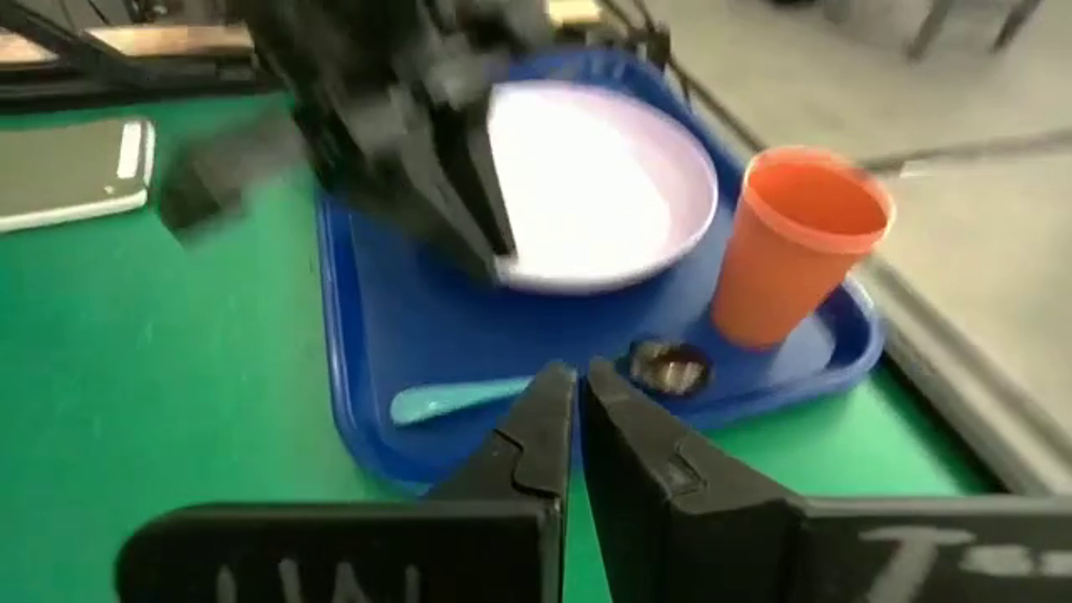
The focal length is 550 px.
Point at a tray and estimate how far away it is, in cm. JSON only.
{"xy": [426, 327], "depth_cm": 36.0}
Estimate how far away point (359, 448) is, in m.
0.283
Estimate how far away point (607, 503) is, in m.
0.082
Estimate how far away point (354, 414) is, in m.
0.298
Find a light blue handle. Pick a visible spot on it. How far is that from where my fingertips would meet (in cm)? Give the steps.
Where the fingertips would meet: pixel (586, 390), depth ~ 10.9 cm
Light blue handle: pixel (422, 402), depth ~ 31.9 cm
Forward = object depth - fingertip depth = 31.9 - 10.9 = 21.0 cm
Right of the fingertips ~ -7.5 cm
Down from the fingertips ~ 4.3 cm
Straight-line distance = sqrt(forward**2 + right**2 + down**2) = sqrt(21.0**2 + (-7.5)**2 + 4.3**2) = 22.7 cm
